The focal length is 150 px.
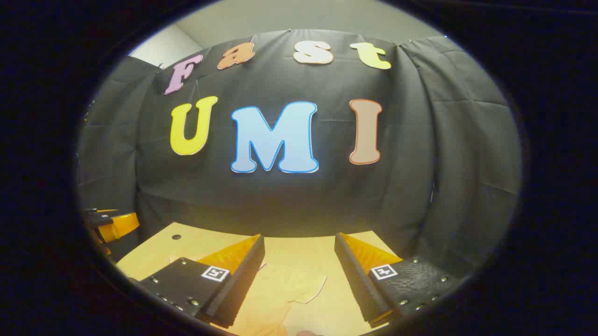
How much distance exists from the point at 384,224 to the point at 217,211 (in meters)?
0.815

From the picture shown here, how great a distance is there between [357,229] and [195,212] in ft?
2.708

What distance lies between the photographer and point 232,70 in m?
0.574

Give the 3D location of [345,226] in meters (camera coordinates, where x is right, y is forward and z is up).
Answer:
(0.213, 0.636, -0.289)

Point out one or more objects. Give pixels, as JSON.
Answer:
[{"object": "sleeve", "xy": [299, 287]}]

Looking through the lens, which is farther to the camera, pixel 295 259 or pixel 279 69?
pixel 279 69

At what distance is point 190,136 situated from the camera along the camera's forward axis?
591 mm

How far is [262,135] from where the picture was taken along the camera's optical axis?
56.7 cm

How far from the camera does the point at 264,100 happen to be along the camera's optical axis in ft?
1.893

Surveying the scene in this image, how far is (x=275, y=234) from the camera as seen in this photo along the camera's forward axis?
25.35 inches

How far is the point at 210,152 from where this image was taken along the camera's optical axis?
23.05 inches

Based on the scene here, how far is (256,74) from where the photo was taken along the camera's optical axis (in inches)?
22.45

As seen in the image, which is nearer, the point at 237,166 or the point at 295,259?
the point at 295,259

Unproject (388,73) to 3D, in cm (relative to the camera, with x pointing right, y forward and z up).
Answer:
(47.8, 52.9, 60.3)

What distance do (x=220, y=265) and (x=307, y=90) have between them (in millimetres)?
692

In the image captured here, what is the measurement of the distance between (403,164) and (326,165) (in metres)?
0.365

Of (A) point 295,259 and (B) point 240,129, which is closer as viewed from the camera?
(A) point 295,259

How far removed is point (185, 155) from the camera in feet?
1.893
